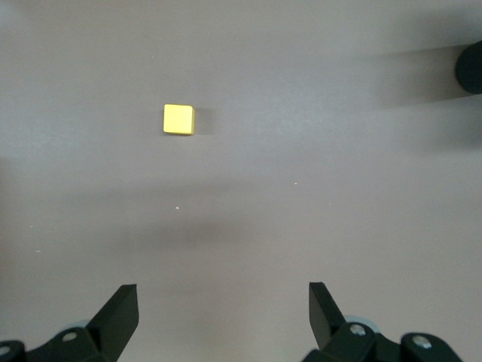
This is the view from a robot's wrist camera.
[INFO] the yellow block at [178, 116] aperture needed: 2 in.
